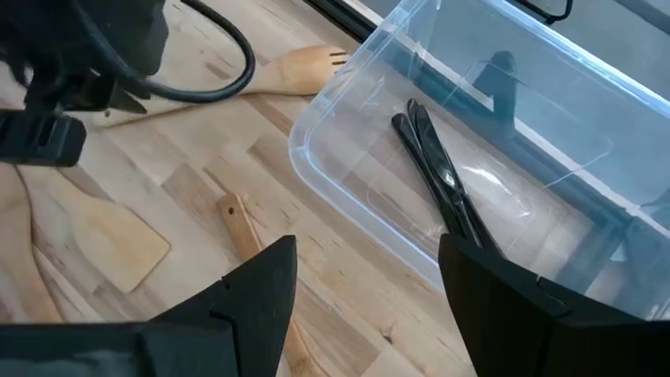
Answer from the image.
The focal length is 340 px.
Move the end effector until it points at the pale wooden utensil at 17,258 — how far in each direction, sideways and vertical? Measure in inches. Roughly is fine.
14in left and 5in down
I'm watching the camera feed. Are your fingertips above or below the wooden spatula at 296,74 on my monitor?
below
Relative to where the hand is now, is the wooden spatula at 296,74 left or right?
left
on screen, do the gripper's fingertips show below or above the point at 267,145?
below
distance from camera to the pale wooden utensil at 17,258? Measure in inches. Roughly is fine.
approx. 14in
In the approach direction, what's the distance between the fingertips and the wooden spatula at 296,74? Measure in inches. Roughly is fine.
approx. 12in
